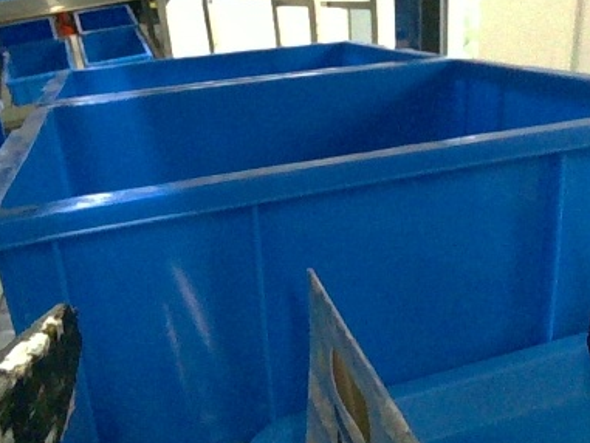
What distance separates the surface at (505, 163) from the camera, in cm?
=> about 36.1 cm
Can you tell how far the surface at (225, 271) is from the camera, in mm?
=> about 331 mm
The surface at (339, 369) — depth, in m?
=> about 0.243 m
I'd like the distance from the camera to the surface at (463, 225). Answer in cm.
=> about 36.8 cm
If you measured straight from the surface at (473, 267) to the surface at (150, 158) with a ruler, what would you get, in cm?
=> about 37.2 cm
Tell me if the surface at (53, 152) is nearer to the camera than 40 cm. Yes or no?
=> no
